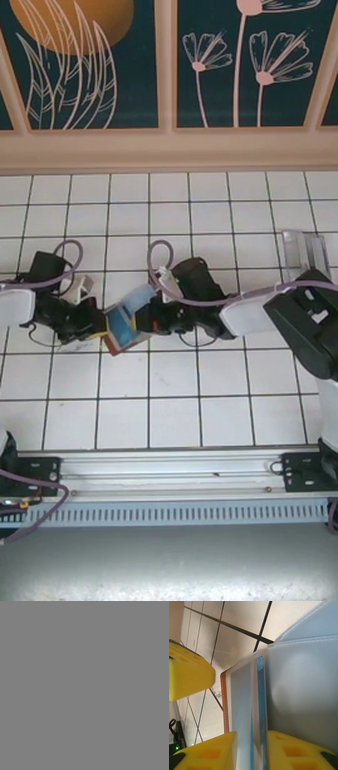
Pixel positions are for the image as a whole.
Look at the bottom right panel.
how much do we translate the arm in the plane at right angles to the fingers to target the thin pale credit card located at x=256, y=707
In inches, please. To center the thin pale credit card located at x=256, y=707 on the tool axis, the gripper moves 0.1 inches to the right and 0.6 inches up.
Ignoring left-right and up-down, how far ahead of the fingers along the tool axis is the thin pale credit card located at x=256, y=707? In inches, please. The approach depth from the fingertips to the thin pale credit card located at x=256, y=707 is about 0.6 inches.
